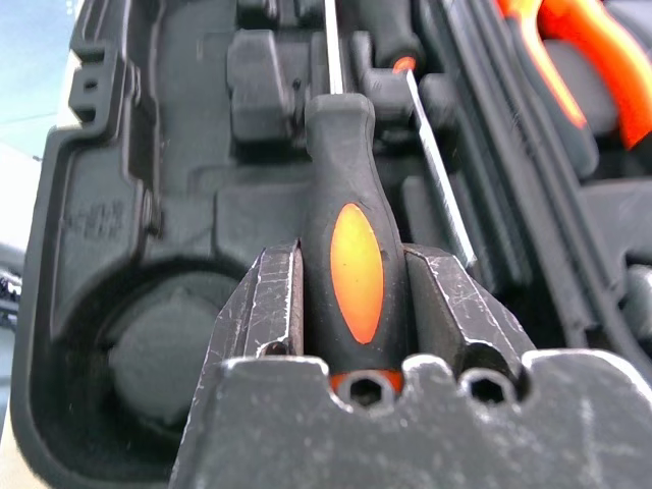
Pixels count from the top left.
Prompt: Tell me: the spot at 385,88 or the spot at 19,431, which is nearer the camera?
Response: spot at 19,431

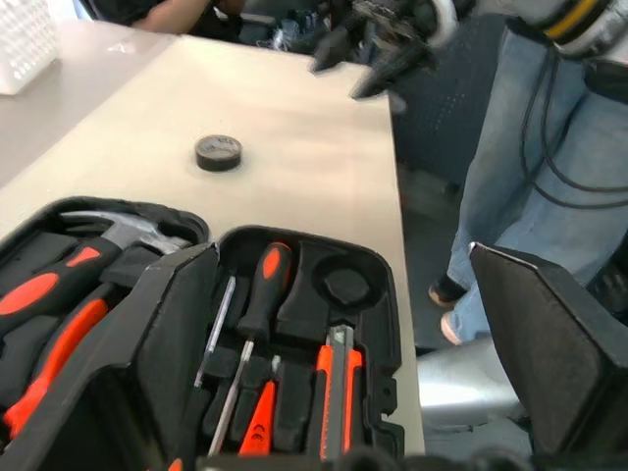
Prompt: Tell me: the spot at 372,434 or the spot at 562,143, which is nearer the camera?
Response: spot at 372,434

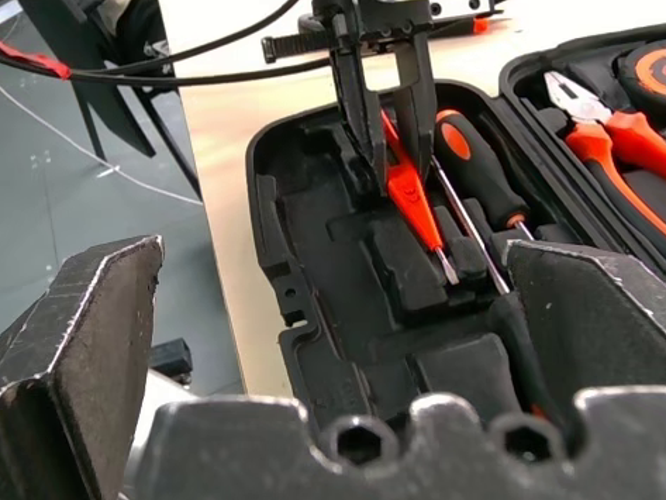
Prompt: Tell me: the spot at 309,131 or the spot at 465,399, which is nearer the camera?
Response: spot at 465,399

